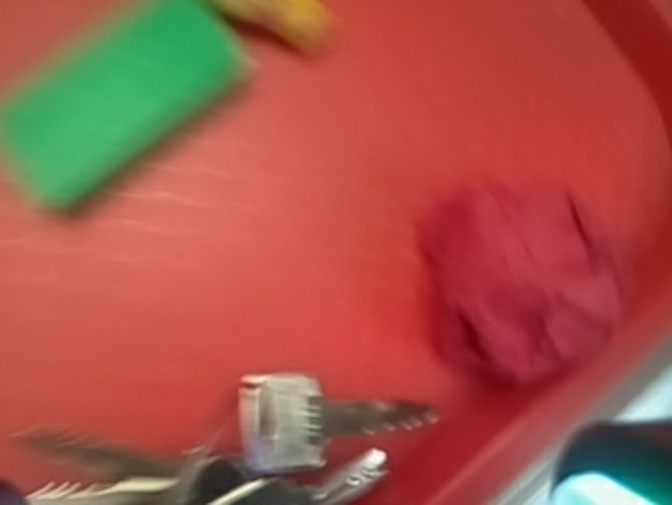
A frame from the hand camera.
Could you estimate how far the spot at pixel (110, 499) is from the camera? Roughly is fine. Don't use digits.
seventeen centimetres

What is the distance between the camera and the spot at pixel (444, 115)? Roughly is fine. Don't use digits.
twenty centimetres

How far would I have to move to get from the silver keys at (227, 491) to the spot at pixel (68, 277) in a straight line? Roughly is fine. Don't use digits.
seven centimetres

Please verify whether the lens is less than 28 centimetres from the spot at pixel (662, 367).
yes

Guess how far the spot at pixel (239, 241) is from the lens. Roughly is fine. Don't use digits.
eighteen centimetres

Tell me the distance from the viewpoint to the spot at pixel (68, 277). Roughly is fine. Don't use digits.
seventeen centimetres

